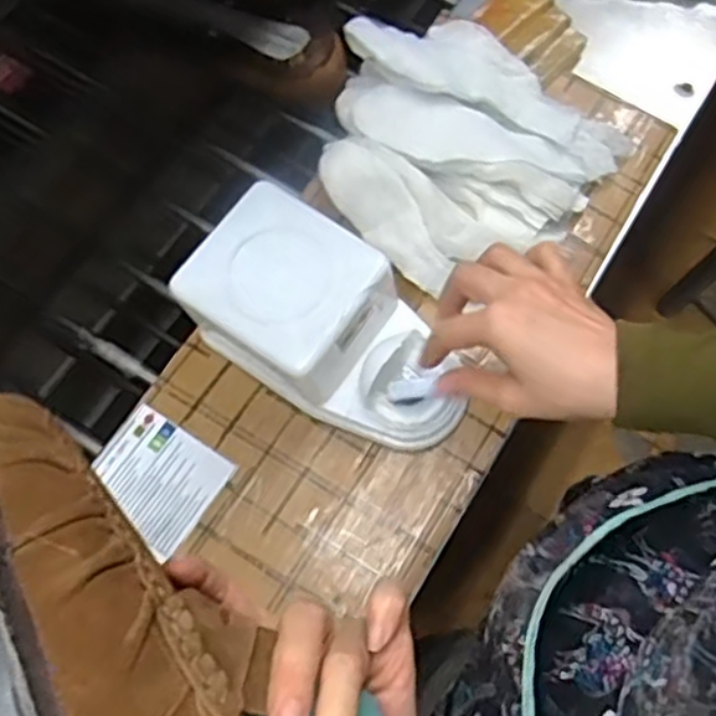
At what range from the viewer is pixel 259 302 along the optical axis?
1.669ft

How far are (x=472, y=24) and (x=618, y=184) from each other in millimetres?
176

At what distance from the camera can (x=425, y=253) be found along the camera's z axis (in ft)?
1.907

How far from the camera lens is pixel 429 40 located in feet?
2.020

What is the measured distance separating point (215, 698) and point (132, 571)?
0.172 ft

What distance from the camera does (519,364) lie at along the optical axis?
41.2 cm

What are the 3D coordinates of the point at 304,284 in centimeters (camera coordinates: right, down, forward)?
(-3.1, -4.9, 51.2)

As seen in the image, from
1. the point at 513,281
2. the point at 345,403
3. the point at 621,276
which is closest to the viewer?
the point at 513,281

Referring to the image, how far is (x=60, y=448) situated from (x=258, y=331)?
18.6 centimetres

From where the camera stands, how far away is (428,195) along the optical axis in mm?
575

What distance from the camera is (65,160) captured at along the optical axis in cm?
73.5

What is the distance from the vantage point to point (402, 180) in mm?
575

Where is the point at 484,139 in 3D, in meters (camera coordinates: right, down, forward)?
(0.099, -0.170, 0.595)

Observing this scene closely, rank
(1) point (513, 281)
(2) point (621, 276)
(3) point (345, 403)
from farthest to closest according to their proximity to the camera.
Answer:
1. (2) point (621, 276)
2. (3) point (345, 403)
3. (1) point (513, 281)

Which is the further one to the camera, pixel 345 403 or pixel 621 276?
pixel 621 276

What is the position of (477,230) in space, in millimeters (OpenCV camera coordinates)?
(88, -94, 568)

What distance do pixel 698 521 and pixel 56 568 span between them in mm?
297

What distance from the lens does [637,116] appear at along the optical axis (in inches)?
25.31

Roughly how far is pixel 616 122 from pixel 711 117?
103.1 centimetres

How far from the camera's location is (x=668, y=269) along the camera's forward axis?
1466 millimetres

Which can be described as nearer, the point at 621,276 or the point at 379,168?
the point at 379,168

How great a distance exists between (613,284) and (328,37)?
37.89 inches
